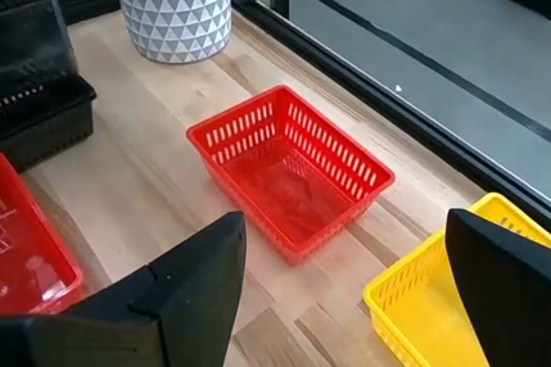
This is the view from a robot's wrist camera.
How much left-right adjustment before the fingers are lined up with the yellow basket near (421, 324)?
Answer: 75 mm to the right
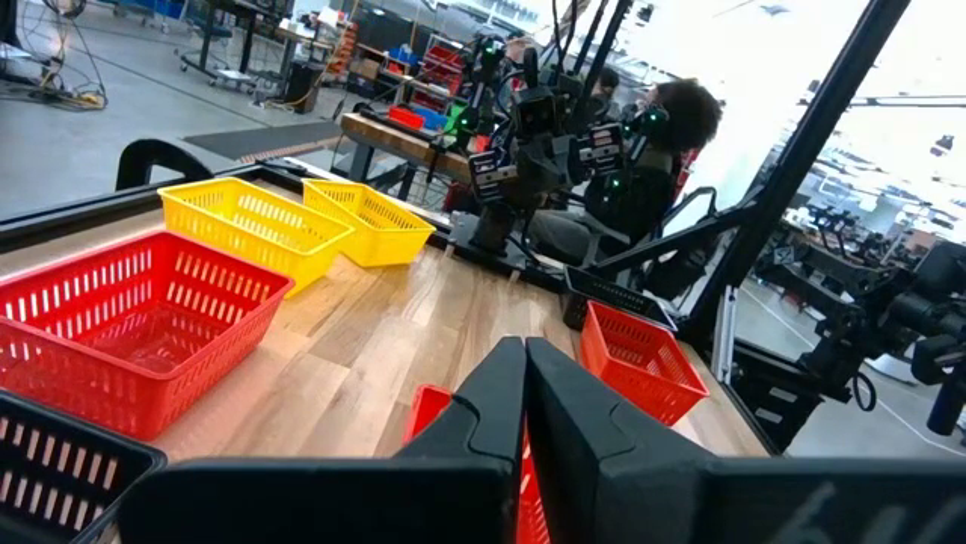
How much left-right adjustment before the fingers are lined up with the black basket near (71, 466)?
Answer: 194 mm to the left
